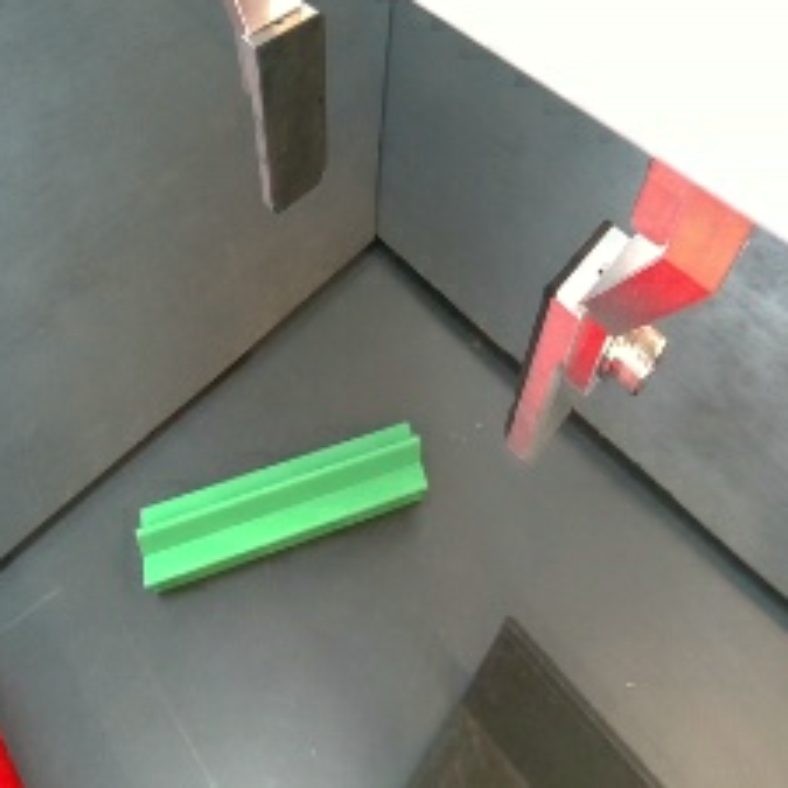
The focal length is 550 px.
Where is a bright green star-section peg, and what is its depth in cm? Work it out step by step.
Position in the image: (285, 509)
Edge pixels: (141, 553), (420, 460)
Size in the image = √((420 − 141)² + (553 − 460)²) = 294 px
True size ≈ 15.0 cm
Distance from the camera = focal length × true size ÷ size in the image = 550 × 15.0 ÷ 294 = 28.1 cm
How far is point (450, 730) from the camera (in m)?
0.254
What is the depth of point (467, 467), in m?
0.327
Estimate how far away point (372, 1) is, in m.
0.394
